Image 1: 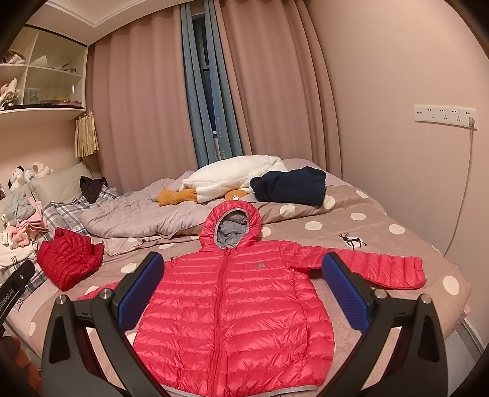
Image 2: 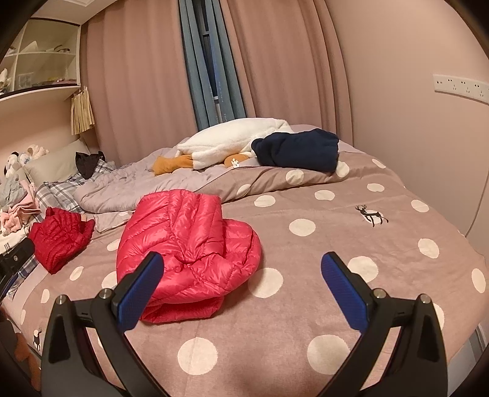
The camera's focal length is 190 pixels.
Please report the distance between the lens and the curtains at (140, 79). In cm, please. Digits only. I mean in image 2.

98.8

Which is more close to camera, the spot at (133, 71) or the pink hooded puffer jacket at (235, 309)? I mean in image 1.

pink hooded puffer jacket at (235, 309)

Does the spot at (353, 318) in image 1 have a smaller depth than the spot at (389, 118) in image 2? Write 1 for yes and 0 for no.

1

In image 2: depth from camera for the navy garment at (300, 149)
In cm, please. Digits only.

55.7

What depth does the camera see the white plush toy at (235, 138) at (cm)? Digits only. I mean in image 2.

68.7

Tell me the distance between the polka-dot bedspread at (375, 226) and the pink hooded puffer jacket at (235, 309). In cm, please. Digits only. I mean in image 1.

48.5

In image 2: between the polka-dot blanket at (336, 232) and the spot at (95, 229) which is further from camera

spot at (95, 229)

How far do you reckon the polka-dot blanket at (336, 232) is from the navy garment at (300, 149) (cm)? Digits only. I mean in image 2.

30.3

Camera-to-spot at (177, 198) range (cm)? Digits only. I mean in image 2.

32.5

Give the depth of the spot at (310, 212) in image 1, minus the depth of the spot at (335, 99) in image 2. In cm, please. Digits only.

-41.7

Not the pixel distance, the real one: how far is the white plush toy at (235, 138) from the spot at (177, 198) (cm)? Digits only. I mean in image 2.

43.8

